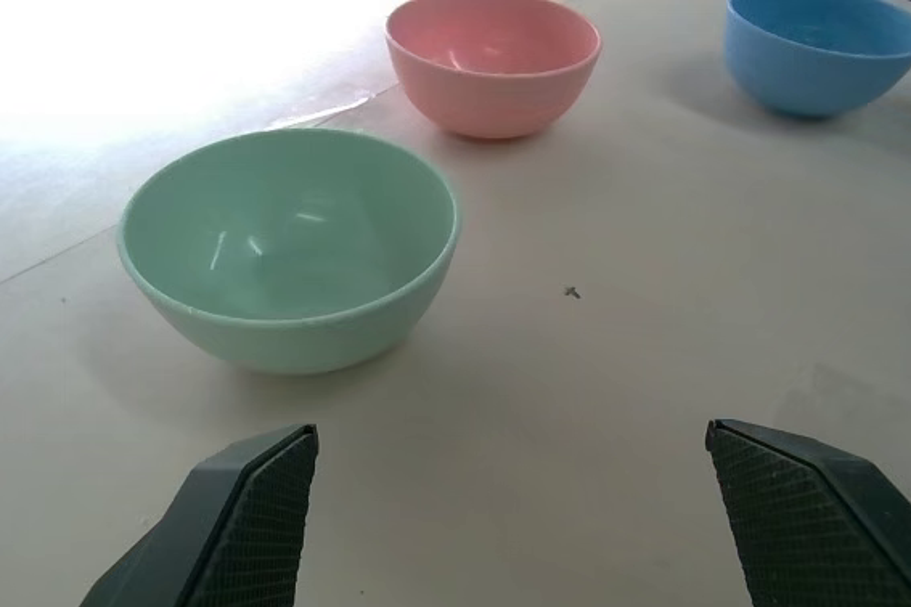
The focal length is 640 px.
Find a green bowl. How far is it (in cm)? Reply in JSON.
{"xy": [290, 246], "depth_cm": 29.6}
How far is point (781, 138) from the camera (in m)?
0.42
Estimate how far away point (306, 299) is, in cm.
28.1
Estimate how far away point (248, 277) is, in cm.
28.4
